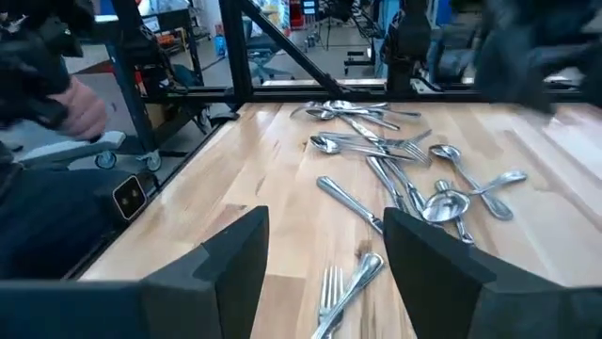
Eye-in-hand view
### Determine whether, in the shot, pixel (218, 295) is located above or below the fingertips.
Below.

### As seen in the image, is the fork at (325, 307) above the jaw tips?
No.

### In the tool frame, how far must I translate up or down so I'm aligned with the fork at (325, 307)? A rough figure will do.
Down 6 inches.

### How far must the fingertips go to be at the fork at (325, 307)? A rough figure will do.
7 inches.

